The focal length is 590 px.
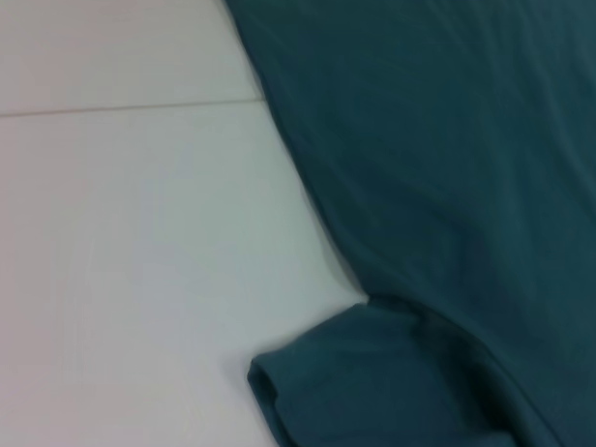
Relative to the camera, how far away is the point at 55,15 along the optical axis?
36.1cm

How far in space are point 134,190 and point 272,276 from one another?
3.23 inches

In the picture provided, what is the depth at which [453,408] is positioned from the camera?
0.832 feet

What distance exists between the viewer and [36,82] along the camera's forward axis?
1.061ft

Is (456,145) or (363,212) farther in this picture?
(456,145)

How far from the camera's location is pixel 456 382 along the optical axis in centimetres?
26.1

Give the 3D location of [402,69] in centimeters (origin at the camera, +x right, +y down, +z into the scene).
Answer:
(7.0, -10.4, 39.9)

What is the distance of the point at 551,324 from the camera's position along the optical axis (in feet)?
0.949

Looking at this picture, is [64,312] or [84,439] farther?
[64,312]

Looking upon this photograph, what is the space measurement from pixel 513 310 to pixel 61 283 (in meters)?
0.210

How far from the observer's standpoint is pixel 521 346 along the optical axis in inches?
10.89

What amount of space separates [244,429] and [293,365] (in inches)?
1.32

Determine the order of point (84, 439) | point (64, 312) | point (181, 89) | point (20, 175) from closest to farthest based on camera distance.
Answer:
point (84, 439) < point (64, 312) < point (20, 175) < point (181, 89)

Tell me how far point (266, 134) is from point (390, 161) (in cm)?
7.3

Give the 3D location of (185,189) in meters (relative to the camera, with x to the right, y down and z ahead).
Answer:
(-0.057, -0.018, 0.299)

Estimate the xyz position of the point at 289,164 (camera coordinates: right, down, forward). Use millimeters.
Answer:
(-5, -32, 326)

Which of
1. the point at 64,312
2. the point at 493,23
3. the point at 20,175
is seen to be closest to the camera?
the point at 64,312

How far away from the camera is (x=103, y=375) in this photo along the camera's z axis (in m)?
0.233

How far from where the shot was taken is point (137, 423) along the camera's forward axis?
225 mm

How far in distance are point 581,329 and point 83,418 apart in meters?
0.230

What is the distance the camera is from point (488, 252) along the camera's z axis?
0.310 metres

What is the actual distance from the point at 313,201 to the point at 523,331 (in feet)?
0.397

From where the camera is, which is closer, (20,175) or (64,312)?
(64,312)
